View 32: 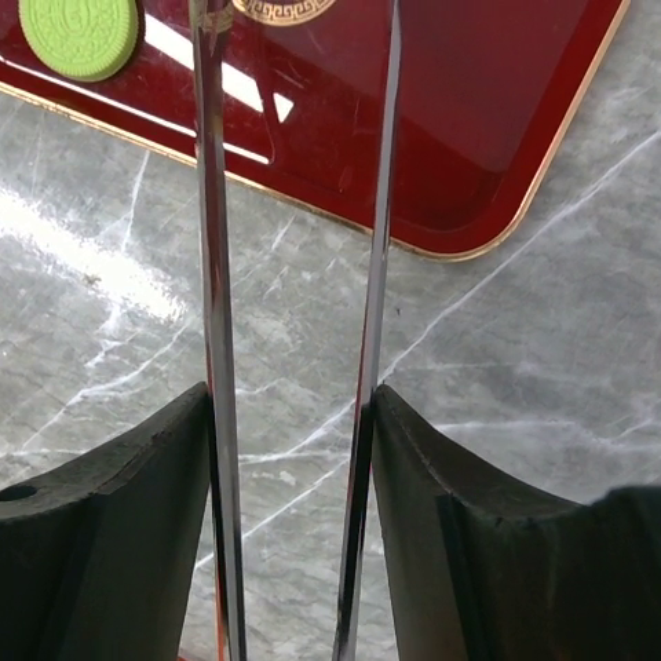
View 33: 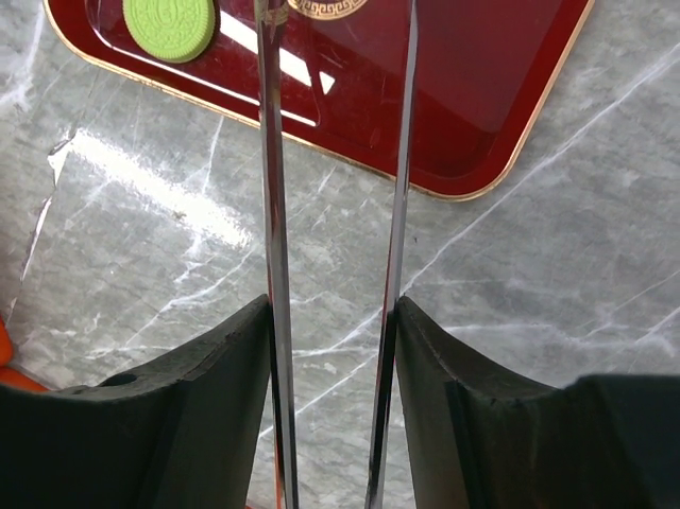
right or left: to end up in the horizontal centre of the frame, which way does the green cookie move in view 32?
right
